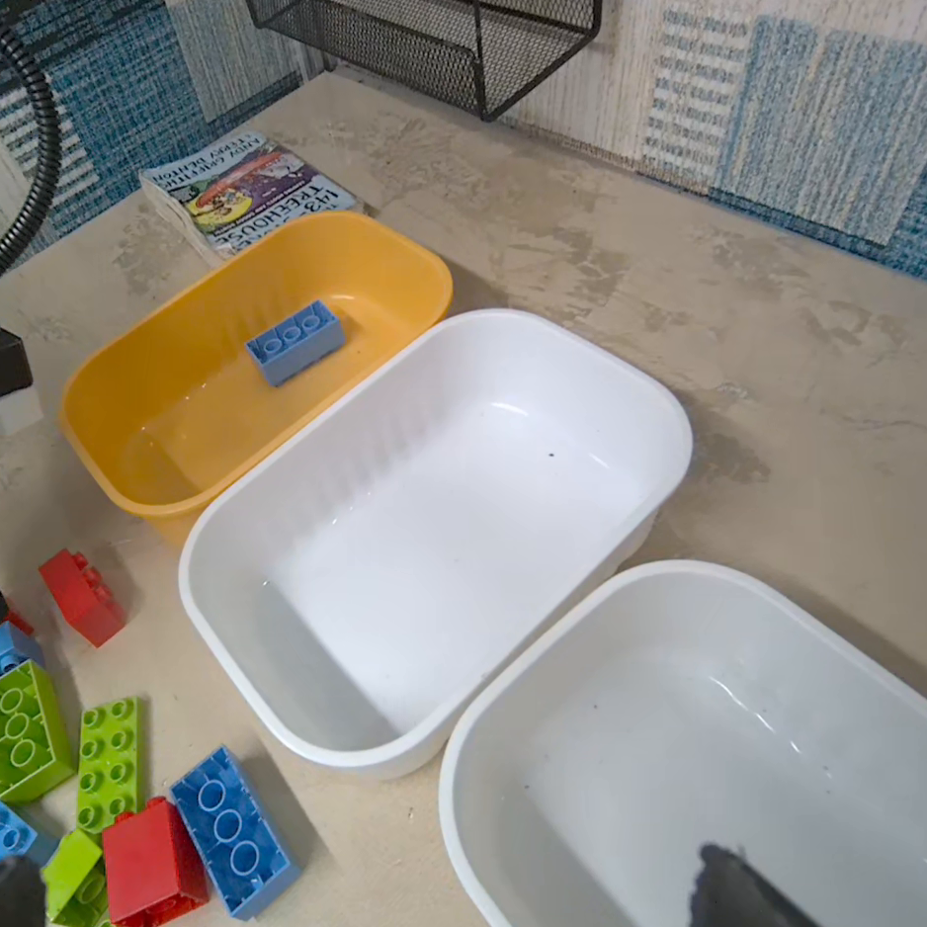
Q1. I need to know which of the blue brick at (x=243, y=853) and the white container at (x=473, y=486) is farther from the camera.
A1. The white container is the more distant one.

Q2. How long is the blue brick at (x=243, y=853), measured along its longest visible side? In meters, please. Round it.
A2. About 0.07 m, I think.

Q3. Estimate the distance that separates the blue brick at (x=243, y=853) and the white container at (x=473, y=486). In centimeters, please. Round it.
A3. About 22 cm, straight-line.

